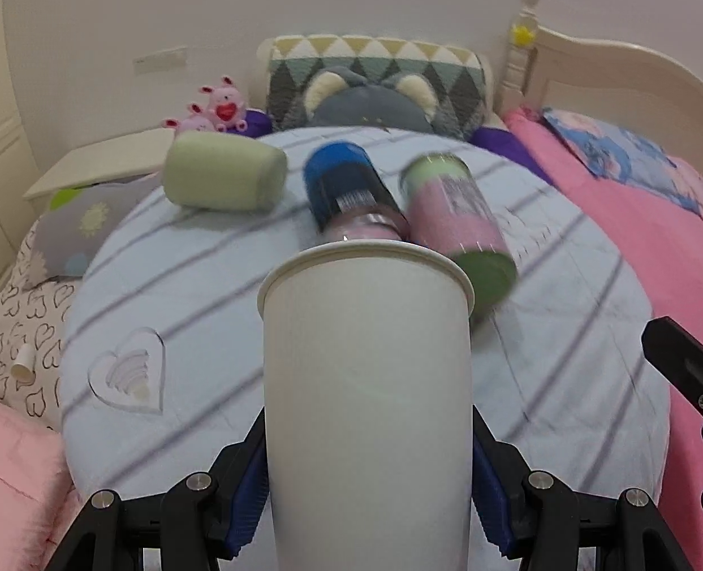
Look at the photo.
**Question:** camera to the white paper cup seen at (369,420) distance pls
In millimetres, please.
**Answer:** 74 mm

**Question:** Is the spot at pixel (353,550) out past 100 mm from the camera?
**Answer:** No

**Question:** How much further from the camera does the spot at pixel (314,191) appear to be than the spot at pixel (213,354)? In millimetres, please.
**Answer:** 62 mm

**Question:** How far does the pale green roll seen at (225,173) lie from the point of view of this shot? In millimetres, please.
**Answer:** 279 mm

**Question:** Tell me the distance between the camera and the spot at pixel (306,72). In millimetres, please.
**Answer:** 895 mm

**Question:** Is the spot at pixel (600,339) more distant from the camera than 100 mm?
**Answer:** Yes

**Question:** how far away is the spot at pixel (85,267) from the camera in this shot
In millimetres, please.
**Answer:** 811 mm

